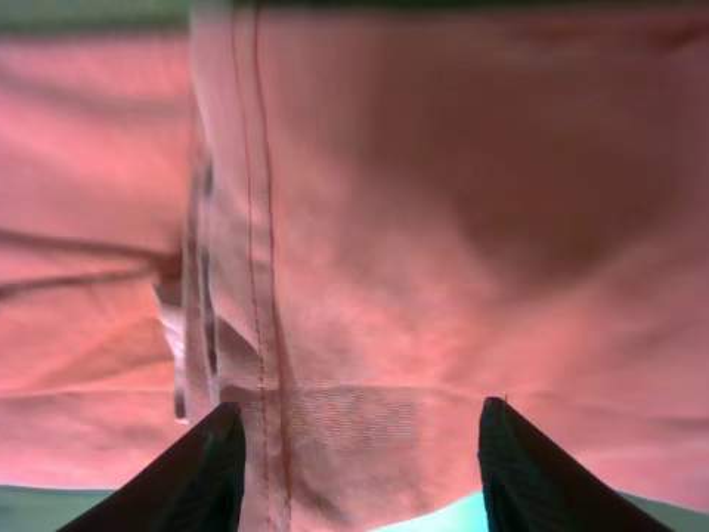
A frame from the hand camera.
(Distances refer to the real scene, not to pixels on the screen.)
<question>The spot at (705, 99) is how far from the spot at (446, 82)?</question>
<answer>About 7.7 cm.</answer>
<question>Depth estimate for the spot at (45, 461), please.</question>
<answer>About 19.9 cm.</answer>
<question>Depth comparison between the spot at (257, 107) and the spot at (396, 398): which is farther?</question>
<answer>The spot at (396, 398).</answer>
<question>Estimate how far from the lens the spot at (446, 82) is.</question>
<answer>About 14.6 cm.</answer>
<question>Say which is more distant from the camera: the spot at (436, 182) or the spot at (133, 470).</question>
<answer>The spot at (133, 470).</answer>
